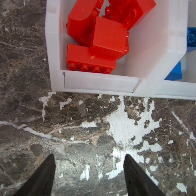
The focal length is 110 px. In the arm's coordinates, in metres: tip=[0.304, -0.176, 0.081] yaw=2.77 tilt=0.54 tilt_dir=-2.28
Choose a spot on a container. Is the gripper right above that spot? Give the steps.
Container: at (98, 82)
Spot straight below the gripper: (78, 136)
Error right in the picture ≈ 0.019 m
Error up in the picture ≈ 0.069 m
Picture right, in the arm's axes = (cos(yaw), sin(yaw)) = (cos(2.77), sin(2.77)) = (-0.932, 0.363)
Picture up, in the arm's axes = (-sin(yaw), cos(yaw)) = (-0.363, -0.932)
Move = error right × picture right + error up × picture up = 0.019 × (-0.932, 0.363) + 0.069 × (-0.363, -0.932) = (-0.043, -0.057) m
New position = tip + move = (0.304, -0.176) + (-0.043, -0.057) = (0.261, -0.233) m
Length of the move = √((-0.043)² + (-0.057)²) = 0.071 m
Lined up (within 0.02 m)? 0.071 ≥ 0.02, so no
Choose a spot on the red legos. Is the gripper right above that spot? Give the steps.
Red legos: at (105, 40)
Spot straight below the gripper: (78, 136)
Error right in the picture ≈ 0.025 m
Error up in the picture ≈ 0.112 m
Picture right, in the arm's axes = (cos(yaw), sin(yaw)) = (cos(2.77), sin(2.77)) = (-0.932, 0.363)
Picture up, in the arm's axes = (-sin(yaw), cos(yaw)) = (-0.363, -0.932)
Move = error right × picture right + error up × picture up = 0.025 × (-0.932, 0.363) + 0.112 × (-0.363, -0.932) = (-0.064, -0.095) m
New position = tip + move = (0.304, -0.176) + (-0.064, -0.095) = (0.240, -0.271) m
Length of the move = √((-0.064)² + (-0.095)²) = 0.115 m
Lined up (within 0.02 m)? 0.115 ≥ 0.02, so no
